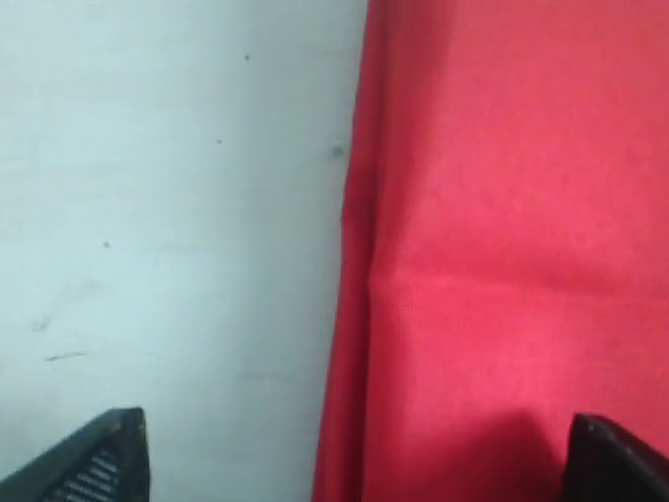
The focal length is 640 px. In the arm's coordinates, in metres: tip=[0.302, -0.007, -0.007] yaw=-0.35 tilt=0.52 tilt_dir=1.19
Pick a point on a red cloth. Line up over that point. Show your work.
Red cloth: at (562, 202)
Going straight down, the gripper lands at: (364, 453)
Error right in the image ~ 0.041 m
Error up in the image ~ 0.050 m
Image right, in the arm's axes = (cos(yaw), sin(yaw)) = (cos(-0.35), sin(-0.35)) = (0.939, -0.343)
Image up, in the arm's axes = (-sin(yaw), cos(yaw)) = (0.343, 0.939)
Move = error right * image right + error up * image up = 0.041 * (0.939, -0.343) + 0.050 * (0.343, 0.939) = (0.056, 0.033) m
Goal = tip + move = (0.302, -0.007) + (0.056, 0.033) = (0.358, 0.026) m
Length of the move = sqrt(0.056**2 + 0.033**2) = 0.065 m
Lined up to begin with (within 0.02 m)? 0.065 >= 0.02, so no
